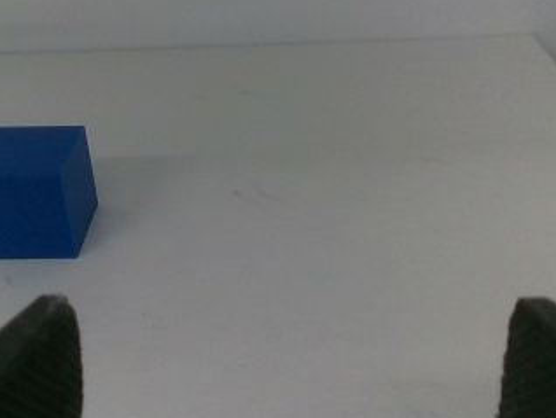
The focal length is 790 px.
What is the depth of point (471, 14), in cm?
63.7
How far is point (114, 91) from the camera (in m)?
0.582
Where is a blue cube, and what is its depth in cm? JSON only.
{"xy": [28, 193], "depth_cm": 39.0}
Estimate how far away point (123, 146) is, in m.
0.512
